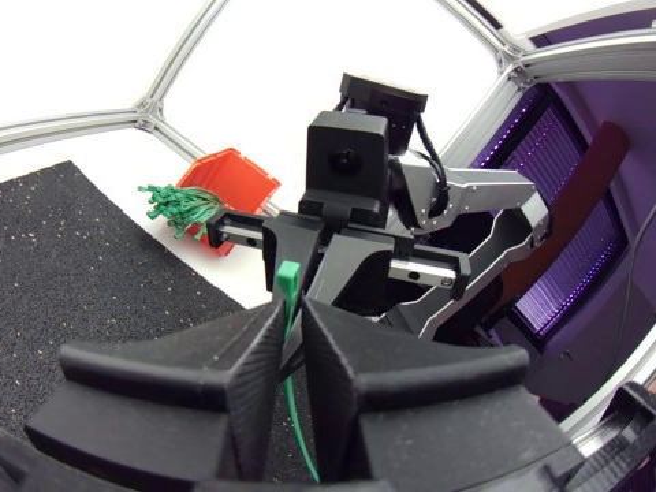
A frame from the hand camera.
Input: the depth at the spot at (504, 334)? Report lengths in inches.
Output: 101.8 in from the camera.
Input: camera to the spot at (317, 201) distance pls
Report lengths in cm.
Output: Maybe 17.6 cm.
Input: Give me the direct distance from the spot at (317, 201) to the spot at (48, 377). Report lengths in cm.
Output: Best guess: 29.0 cm.
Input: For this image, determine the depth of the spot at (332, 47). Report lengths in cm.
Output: Estimated at 64.2 cm.
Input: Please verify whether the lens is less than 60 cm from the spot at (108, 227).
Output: yep
